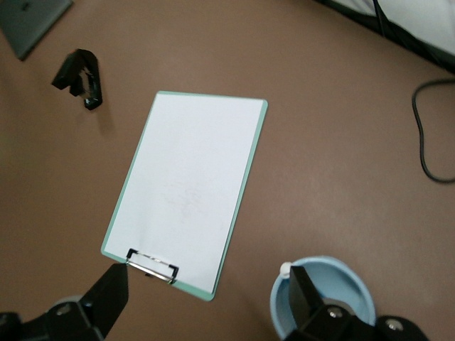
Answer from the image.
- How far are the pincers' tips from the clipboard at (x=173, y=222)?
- About 27.7 cm from the clipboard.
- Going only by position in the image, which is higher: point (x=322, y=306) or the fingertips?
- In the image, the fingertips appear higher than point (x=322, y=306).
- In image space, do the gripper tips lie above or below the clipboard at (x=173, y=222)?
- The gripper tips appear below the clipboard at (x=173, y=222) in the picture.
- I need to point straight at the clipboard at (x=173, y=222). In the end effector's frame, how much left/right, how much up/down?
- Move 7.4 cm left and 5.0 cm down.
